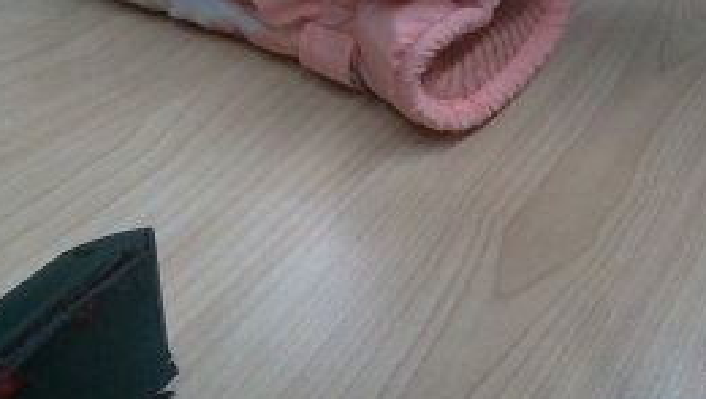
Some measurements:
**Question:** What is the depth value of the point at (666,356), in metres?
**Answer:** 0.136 m from the camera.

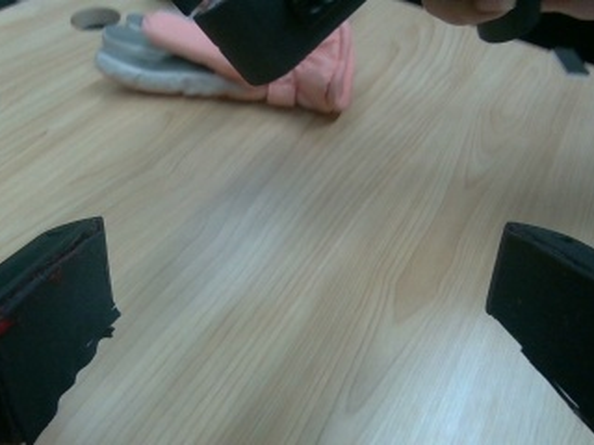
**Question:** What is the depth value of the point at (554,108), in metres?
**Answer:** 0.375 m from the camera.

